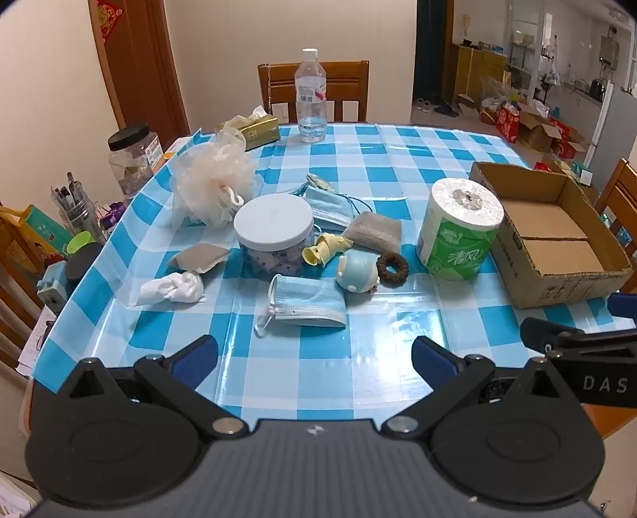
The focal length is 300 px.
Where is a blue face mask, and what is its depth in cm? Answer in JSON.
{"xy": [299, 301], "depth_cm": 32.5}
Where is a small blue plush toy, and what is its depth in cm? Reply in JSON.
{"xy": [357, 275], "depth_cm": 33.3}
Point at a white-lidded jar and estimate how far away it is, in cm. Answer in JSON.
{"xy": [273, 225], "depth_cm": 34.7}
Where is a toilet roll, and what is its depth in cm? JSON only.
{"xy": [463, 216], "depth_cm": 30.3}
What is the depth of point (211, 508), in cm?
3.5
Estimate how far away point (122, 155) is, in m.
0.463
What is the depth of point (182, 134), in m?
2.053
